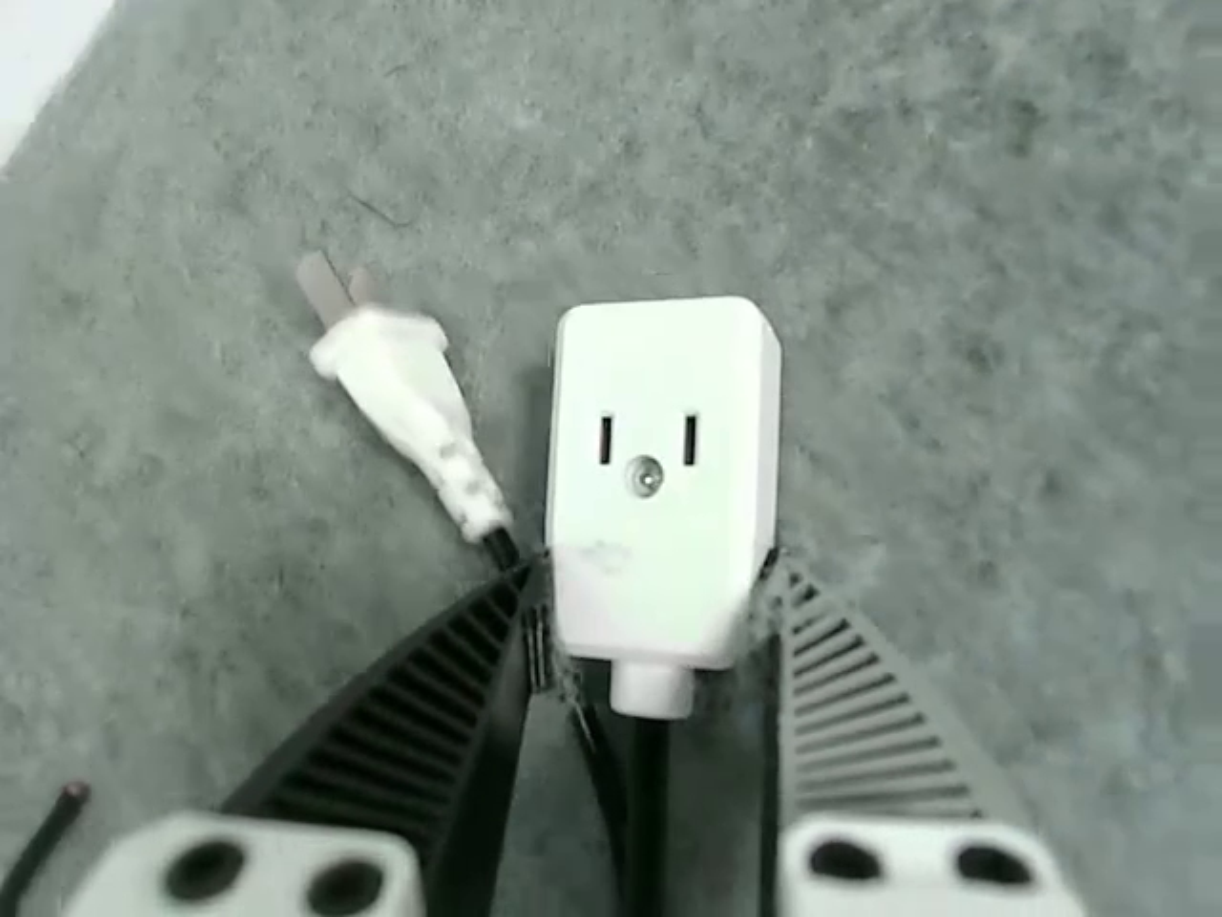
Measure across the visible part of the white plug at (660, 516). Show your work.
Actual size ≈ 6.1 cm
Opposite edges: (654, 717), (668, 300)
Apparent size = sqrt((668 - 654)^2 + (717 - 300)^2) = 417 px
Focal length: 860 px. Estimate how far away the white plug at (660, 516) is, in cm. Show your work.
Depth = focal length * actual size / apparent size = 860 * 6.1 / 417 = 12.6 cm
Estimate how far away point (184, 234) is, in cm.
18.1
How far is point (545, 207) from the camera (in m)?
0.150
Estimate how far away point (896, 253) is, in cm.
12.8
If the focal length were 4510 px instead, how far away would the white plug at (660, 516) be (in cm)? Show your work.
Depth = focal length * actual size / apparent size = 4510 * 6.1 / 417 = 66.0 cm
